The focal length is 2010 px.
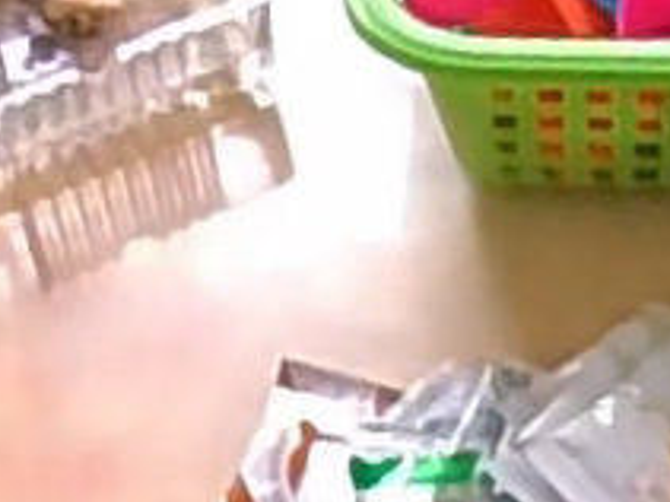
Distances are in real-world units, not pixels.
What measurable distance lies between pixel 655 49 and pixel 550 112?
0.115ft

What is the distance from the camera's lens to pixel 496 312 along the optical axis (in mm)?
561

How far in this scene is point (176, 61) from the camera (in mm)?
607

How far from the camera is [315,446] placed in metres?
0.53

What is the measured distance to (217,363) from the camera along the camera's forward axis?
55.9 centimetres

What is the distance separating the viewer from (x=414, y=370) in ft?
1.78

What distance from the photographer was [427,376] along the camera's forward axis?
540mm

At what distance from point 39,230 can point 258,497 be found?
0.14 metres

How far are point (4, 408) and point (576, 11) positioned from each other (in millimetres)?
196

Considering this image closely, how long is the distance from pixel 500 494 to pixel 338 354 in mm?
76

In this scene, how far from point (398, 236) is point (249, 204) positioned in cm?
5.9

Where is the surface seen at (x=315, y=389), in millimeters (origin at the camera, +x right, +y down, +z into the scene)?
(-5, 37, 543)

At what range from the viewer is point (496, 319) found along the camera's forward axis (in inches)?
22.03

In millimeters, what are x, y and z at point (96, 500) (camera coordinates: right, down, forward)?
(-62, 65, 534)

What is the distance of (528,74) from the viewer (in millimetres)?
537

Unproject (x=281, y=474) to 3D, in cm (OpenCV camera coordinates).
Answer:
(-1.4, 5.7, 51.9)

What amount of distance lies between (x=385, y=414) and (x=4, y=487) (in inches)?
4.07

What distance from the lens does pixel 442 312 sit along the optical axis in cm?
56.2
